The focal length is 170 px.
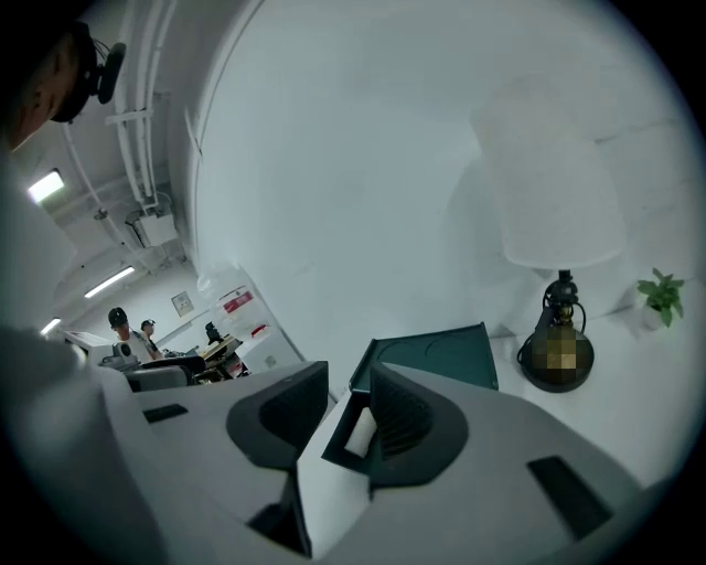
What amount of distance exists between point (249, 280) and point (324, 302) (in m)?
0.699

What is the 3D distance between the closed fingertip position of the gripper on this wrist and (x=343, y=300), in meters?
0.415

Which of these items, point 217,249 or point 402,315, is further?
point 217,249

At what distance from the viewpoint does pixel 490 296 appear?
270 mm

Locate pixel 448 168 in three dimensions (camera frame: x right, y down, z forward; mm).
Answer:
(163, -183, 227)

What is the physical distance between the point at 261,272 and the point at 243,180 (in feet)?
1.478

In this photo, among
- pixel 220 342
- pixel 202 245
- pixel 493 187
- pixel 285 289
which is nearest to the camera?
pixel 493 187

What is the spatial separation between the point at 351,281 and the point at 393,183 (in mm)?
274

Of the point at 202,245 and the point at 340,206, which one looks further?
the point at 202,245

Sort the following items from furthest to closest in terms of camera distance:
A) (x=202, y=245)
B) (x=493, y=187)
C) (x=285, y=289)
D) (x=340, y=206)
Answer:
(x=202, y=245) > (x=285, y=289) > (x=340, y=206) > (x=493, y=187)

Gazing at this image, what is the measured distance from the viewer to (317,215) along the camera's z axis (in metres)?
0.434

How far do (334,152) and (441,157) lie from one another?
0.230m

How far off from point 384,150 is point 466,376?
41.5cm

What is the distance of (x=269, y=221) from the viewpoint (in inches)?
22.75

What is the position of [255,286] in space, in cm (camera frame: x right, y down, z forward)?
(-61.5, 6.2, 97.1)

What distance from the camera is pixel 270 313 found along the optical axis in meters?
0.998

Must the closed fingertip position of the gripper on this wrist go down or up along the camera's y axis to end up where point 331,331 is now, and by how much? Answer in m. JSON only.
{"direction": "down", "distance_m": 0.170}

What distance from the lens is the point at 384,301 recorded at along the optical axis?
428 millimetres

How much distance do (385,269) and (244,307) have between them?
943 millimetres

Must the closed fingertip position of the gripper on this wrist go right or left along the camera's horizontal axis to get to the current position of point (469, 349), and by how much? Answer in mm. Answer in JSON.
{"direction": "right", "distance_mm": 211}

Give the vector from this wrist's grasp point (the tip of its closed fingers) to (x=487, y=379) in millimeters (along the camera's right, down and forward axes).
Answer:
(200, 93, 68)

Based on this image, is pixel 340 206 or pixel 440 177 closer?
pixel 440 177

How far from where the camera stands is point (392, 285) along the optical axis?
0.393m

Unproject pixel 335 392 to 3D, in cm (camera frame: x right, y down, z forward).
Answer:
(-10.9, 79.9, 100.5)

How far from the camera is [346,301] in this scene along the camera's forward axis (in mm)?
514

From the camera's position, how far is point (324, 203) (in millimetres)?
403

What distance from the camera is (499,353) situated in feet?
0.815
